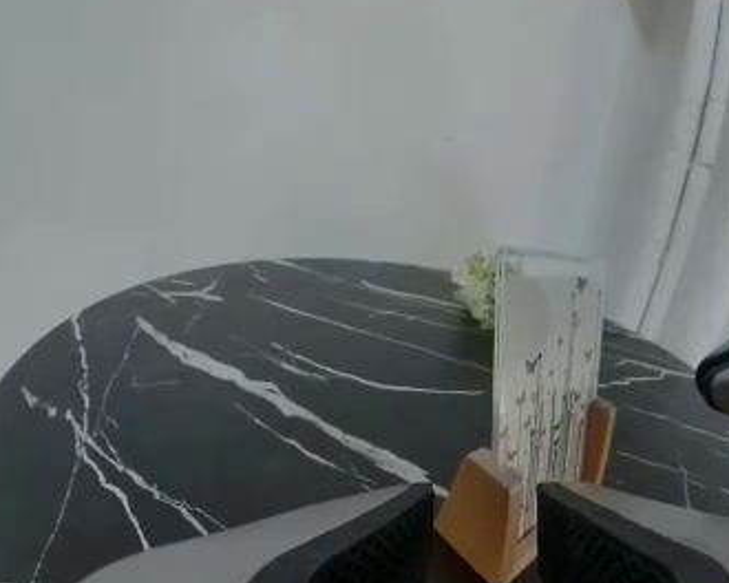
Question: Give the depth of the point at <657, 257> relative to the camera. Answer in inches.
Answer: 22.0 in

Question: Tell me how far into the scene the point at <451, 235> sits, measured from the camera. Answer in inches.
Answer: 29.4 in

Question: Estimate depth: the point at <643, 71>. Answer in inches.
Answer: 28.0 in

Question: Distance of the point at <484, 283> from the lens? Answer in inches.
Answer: 15.4 in

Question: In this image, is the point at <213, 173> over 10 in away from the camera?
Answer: yep

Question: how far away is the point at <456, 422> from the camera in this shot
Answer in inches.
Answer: 8.8 in

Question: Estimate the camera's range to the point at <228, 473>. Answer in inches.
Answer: 6.9 in

